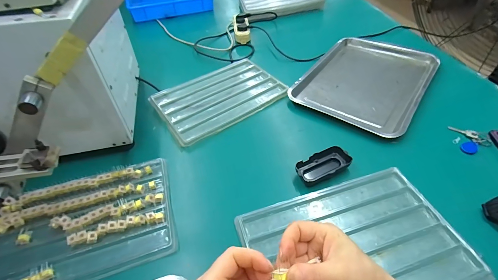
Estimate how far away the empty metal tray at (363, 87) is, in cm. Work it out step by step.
Edge pixels: (295, 82), (409, 126)
True span ≈ 33.8 cm
Apparent span = √((409 - 295)² + (126 - 82)²) = 122 px
Focal length ≈ 260 px
Depth = focal length × true span / apparent span = 260 × 33.8 / 122 = 72.0 cm
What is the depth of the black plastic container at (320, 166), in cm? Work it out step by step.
Edge pixels: (299, 177), (347, 153)
True span ≈ 10.8 cm
Apparent span = √((347 - 299)² + (177 - 153)²) = 54 px
Depth = focal length × true span / apparent span = 260 × 10.8 / 54 = 52.0 cm
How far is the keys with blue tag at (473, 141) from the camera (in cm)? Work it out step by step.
Edge pixels: (447, 127), (493, 144)
True span ≈ 10.4 cm
Apparent span = √((493 - 447)² + (144 - 127)²) = 49 px
Depth = focal length × true span / apparent span = 260 × 10.4 / 49 = 55.2 cm
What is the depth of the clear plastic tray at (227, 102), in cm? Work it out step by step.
Edge pixels: (172, 135), (284, 83)
True span ≈ 33.3 cm
Apparent span = √((284 - 172)² + (135 - 83)²) = 123 px
Depth = focal length × true span / apparent span = 260 × 33.3 / 123 = 70.4 cm
